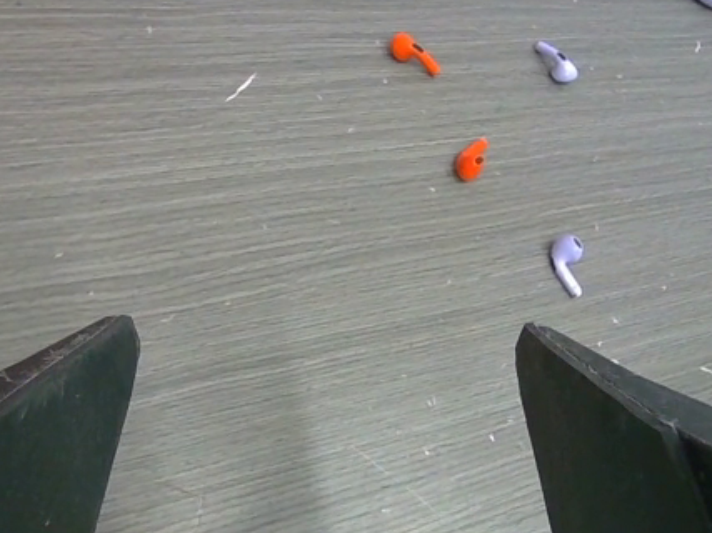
I wonder if the surface at x=239, y=60 is further away from the camera than the surface at x=297, y=358. Answer yes or no.
Answer: Yes.
When you look at this photo, can you tell me which of the two, the surface at x=177, y=179 or the surface at x=592, y=280, is positioned farther away from the camera that took it? Answer in a sentence.
Answer: The surface at x=592, y=280 is the farther one.
Depth to the surface at x=486, y=468, please. Tell me briefly.
Answer: Roughly 302 mm from the viewpoint.
Depth to the surface at x=295, y=332, please. Answer in a sentence.
Answer: I'd say 297 mm.
